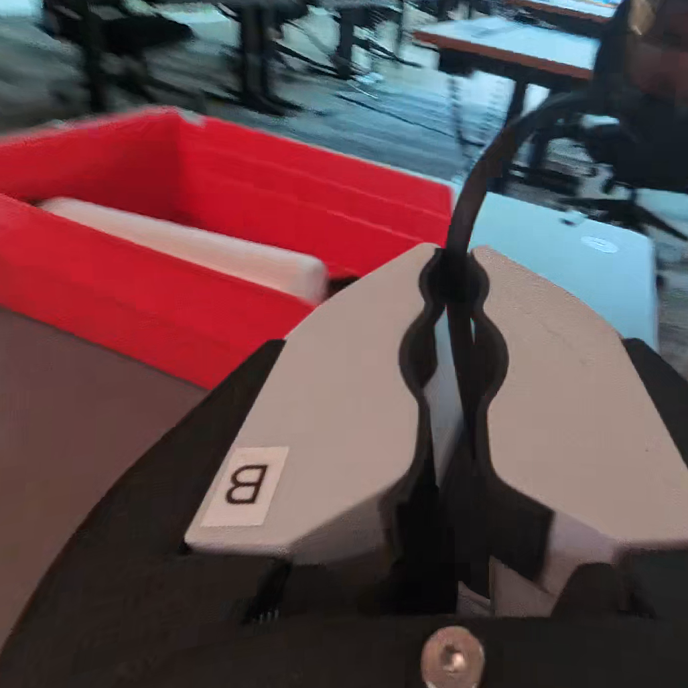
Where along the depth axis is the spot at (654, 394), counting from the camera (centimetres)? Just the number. 7.6
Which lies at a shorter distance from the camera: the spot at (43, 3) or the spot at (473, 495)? spot at (473, 495)
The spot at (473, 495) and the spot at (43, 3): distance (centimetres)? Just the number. 311.8
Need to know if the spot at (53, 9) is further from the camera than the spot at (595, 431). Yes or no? Yes.
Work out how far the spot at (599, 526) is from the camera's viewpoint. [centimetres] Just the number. 6.2
